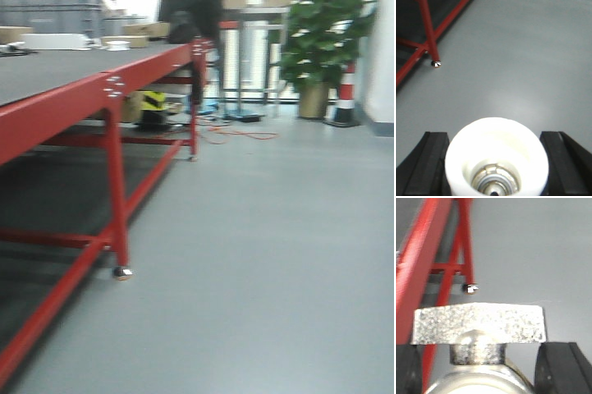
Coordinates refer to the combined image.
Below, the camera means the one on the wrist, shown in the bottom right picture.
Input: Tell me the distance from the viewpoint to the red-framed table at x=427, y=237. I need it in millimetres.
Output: About 720 mm
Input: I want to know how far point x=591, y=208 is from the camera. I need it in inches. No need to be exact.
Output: About 86 in
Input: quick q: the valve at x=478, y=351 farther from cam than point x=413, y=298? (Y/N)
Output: N
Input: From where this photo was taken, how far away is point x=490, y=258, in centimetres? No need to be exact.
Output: About 188 cm
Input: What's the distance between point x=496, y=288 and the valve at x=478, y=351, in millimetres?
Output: About 1613 mm
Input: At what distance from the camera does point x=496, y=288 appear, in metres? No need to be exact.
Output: About 1.72 m
